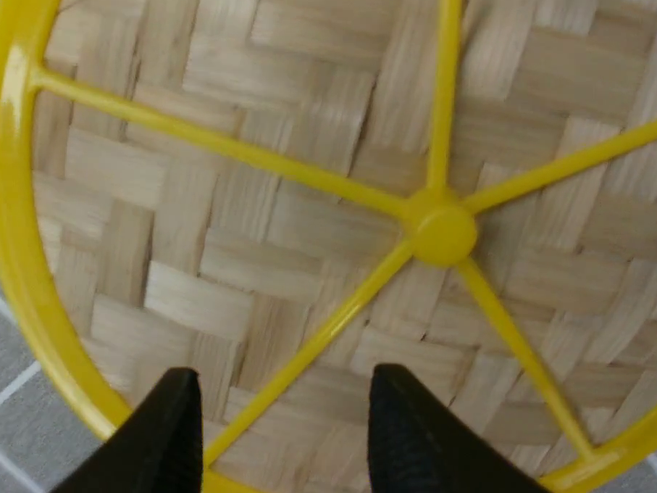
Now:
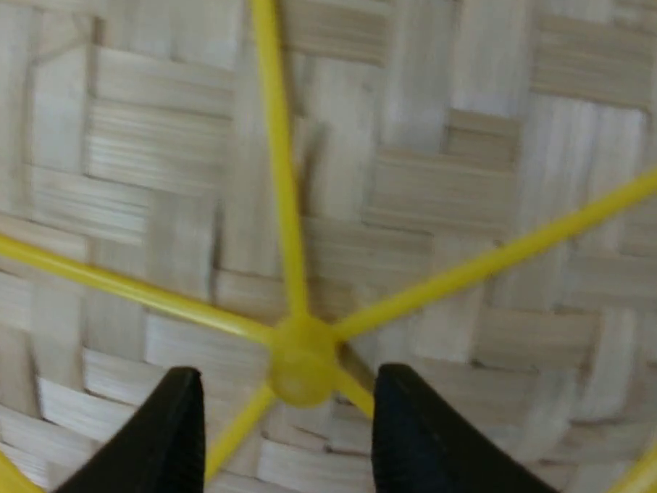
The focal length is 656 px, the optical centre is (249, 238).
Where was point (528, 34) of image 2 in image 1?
out of view
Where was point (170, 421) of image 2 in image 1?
on the gripper
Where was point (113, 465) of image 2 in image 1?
on the gripper
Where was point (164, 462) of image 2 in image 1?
on the gripper
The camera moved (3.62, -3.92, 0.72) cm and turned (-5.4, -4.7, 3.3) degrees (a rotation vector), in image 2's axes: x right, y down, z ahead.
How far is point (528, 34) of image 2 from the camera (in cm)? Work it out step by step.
In image 1: out of view, so can't triangulate
Depth ≈ 11.1 cm
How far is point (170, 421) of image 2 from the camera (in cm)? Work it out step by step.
In image 1: it moves with the camera, so can't triangulate
Depth ≈ 9.1 cm
